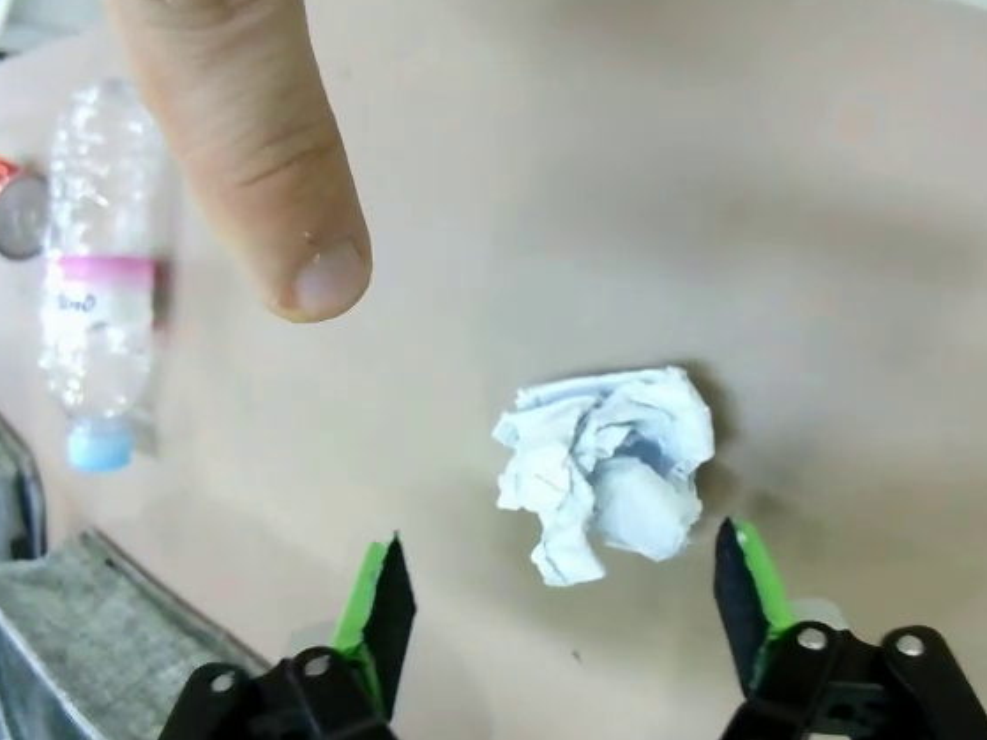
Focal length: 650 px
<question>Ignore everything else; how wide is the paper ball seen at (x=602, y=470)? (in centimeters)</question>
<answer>5.4 centimeters</answer>
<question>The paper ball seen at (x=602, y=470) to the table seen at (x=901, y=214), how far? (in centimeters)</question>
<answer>9.6 centimeters</answer>
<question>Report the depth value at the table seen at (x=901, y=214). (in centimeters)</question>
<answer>13.7 centimeters</answer>
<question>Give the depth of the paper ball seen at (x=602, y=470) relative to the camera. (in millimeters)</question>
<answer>149 millimeters</answer>
